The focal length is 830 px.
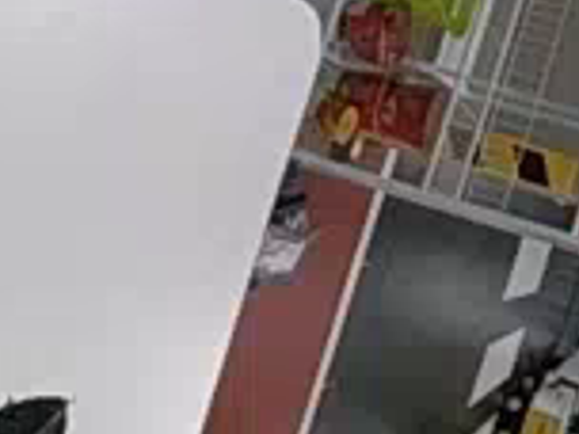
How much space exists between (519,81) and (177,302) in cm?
183.4

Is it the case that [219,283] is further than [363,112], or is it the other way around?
[363,112]

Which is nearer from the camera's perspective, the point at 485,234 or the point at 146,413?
the point at 146,413

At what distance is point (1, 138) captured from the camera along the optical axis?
0.354 m

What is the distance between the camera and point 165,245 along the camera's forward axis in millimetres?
486

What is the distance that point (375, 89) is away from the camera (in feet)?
5.212

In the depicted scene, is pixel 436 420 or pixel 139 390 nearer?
pixel 139 390

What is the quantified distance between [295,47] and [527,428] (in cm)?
883.0

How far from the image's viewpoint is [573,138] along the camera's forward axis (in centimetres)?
208.6

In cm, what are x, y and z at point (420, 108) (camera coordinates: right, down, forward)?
(25.6, -21.0, 156.7)

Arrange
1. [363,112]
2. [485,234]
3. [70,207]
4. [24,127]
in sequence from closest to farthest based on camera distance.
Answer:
1. [24,127]
2. [70,207]
3. [363,112]
4. [485,234]

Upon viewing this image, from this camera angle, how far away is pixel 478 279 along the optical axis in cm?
535.6

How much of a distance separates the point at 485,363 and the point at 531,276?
4.008 feet

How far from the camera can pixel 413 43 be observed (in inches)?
65.16

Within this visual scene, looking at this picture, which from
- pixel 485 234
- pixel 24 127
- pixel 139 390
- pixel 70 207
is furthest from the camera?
pixel 485 234

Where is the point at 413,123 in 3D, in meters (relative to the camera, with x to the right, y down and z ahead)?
(0.242, -0.180, 1.571)

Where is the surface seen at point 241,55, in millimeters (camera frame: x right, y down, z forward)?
(-26, -96, 491)

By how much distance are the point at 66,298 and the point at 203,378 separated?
0.583ft

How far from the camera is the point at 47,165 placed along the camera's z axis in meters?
0.382

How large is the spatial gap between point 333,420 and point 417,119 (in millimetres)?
2331

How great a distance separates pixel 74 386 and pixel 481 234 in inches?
190.75

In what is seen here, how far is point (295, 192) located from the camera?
2525 millimetres

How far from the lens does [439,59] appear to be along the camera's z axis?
5.540ft
